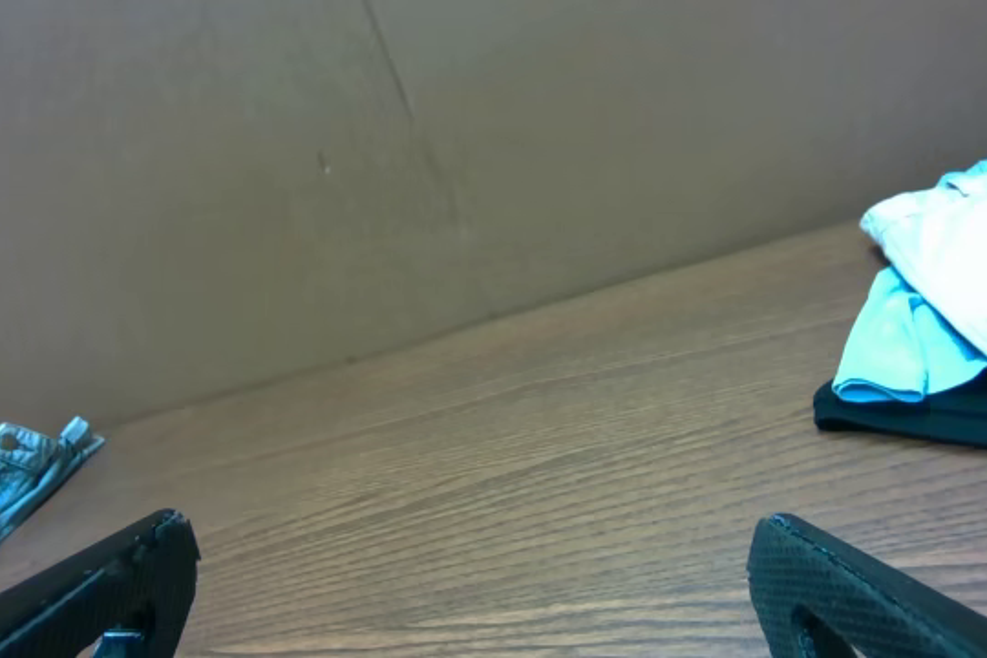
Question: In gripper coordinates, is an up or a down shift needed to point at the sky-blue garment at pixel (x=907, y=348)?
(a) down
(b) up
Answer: (a)

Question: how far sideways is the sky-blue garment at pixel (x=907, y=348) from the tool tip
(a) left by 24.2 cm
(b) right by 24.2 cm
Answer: (b)

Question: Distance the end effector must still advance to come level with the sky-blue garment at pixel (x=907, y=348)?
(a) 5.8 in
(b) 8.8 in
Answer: (b)

